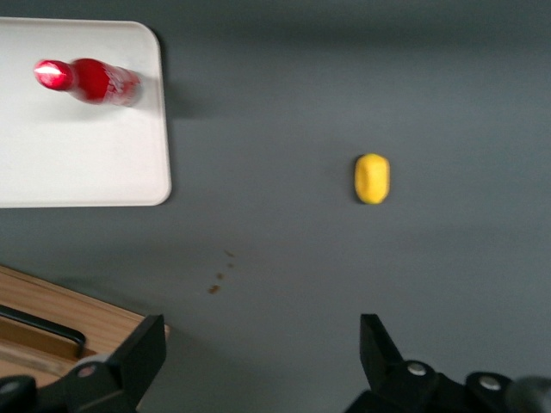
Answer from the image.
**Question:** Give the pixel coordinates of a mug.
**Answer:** Mug not found

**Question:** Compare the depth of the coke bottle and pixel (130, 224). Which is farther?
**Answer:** pixel (130, 224)

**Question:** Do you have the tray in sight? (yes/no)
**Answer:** Yes

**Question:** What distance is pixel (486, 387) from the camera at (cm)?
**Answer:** 8.6

